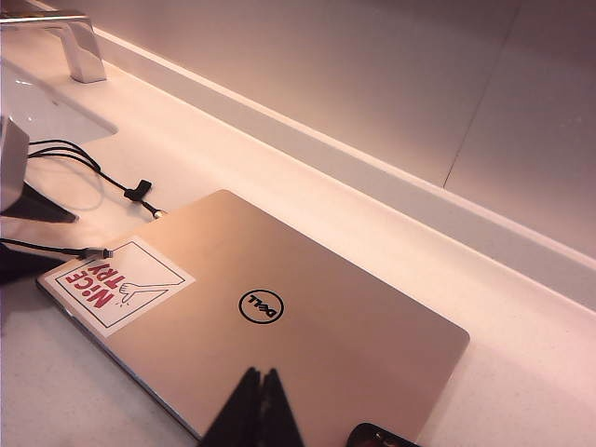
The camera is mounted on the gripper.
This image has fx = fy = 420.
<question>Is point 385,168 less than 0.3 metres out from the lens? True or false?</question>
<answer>false</answer>
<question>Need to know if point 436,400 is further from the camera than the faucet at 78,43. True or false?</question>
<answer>false</answer>
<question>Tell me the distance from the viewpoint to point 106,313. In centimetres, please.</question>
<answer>34.6</answer>
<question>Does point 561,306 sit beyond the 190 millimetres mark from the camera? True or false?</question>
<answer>true</answer>
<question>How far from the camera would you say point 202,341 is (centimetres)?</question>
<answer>33.9</answer>
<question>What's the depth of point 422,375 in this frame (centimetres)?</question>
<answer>34.7</answer>
